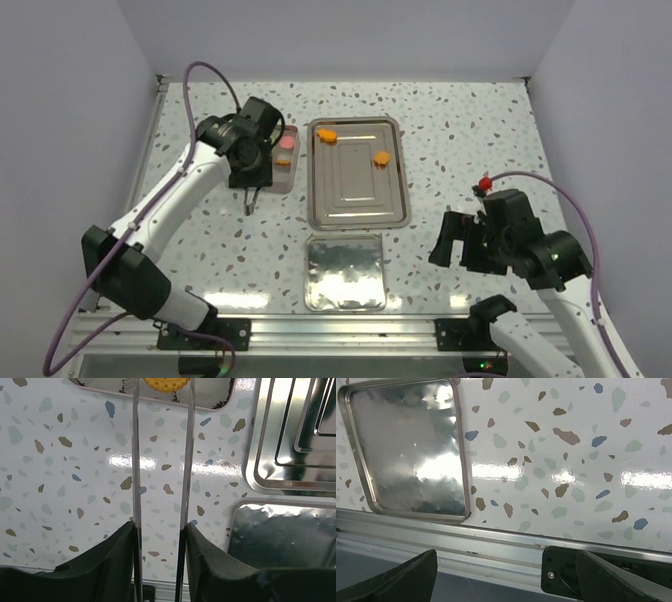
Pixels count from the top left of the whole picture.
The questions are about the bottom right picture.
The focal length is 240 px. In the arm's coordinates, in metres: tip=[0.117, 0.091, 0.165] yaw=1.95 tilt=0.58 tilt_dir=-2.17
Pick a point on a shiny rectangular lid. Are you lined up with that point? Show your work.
Shiny rectangular lid: pixel (405, 449)
Where the gripper would land: (553, 491)
Error right in the image ≈ -0.210 m
Error up in the image ≈ 0.043 m
Image right, in the arm's axes = (cos(yaw), sin(yaw)) = (cos(1.95), sin(1.95)) = (-0.370, 0.929)
Image up, in the arm's axes = (-sin(yaw), cos(yaw)) = (-0.929, -0.370)
Move = error right · image right + error up · image up = -0.210 · (-0.370, 0.929) + 0.043 · (-0.929, -0.370) = (0.038, -0.211) m
Goal = tip + move = (0.117, 0.091) + (0.038, -0.211) = (0.155, -0.120) m
Length of the move = √(0.038² + (-0.211)²) = 0.214 m
Lined up (within 0.02 m)? 0.214 ≥ 0.02, so no
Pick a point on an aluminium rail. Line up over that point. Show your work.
Aluminium rail: pixel (491, 544)
Where the gripper would land: (553, 491)
Error right in the image ≈ -0.084 m
Error up in the image ≈ -0.086 m
Image right, in the arm's axes = (cos(yaw), sin(yaw)) = (cos(1.95), sin(1.95)) = (-0.370, 0.929)
Image up, in the arm's axes = (-sin(yaw), cos(yaw)) = (-0.929, -0.370)
Move = error right · image right + error up · image up = -0.084 · (-0.370, 0.929) + (-0.086) · (-0.929, -0.370) = (0.111, -0.046) m
Goal = tip + move = (0.117, 0.091) + (0.111, -0.046) = (0.228, 0.045) m
Length of the move = √(0.111² + (-0.046)²) = 0.120 m
Already lined up (within 0.02 m)? 0.120 ≥ 0.02, so no
